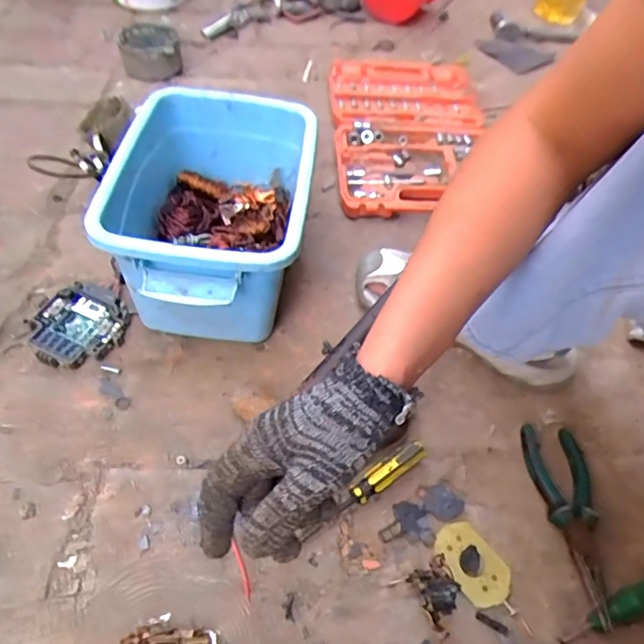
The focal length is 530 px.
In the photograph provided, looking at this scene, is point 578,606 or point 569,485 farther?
point 569,485

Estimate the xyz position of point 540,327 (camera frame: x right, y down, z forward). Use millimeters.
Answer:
(187, 4, 452)

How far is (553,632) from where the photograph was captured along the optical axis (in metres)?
0.461

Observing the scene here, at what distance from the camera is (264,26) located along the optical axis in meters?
1.088

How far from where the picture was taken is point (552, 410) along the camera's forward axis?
1.946 feet

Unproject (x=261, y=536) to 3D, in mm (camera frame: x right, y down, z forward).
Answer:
(-35, 124, 305)

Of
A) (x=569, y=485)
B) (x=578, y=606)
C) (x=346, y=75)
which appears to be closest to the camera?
(x=578, y=606)

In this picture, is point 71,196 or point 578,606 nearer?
point 578,606

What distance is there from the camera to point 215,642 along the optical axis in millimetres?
422

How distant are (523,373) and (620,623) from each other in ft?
0.798

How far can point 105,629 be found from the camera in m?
0.430

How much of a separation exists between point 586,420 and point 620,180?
0.366 m

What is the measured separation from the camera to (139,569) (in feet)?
1.510

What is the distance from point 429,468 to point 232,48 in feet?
2.884

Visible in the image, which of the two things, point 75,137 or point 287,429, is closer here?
point 287,429

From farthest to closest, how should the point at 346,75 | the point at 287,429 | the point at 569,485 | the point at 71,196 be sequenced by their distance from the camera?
the point at 346,75 → the point at 71,196 → the point at 569,485 → the point at 287,429

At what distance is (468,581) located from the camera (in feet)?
1.562

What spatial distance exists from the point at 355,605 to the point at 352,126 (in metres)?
0.671

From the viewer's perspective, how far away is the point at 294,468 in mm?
316

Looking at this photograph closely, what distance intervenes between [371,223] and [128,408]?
0.407 m

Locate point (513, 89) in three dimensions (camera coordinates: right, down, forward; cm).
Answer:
(36.8, -44.5, 101.4)

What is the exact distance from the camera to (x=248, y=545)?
0.305 meters

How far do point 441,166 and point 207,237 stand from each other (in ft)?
1.324
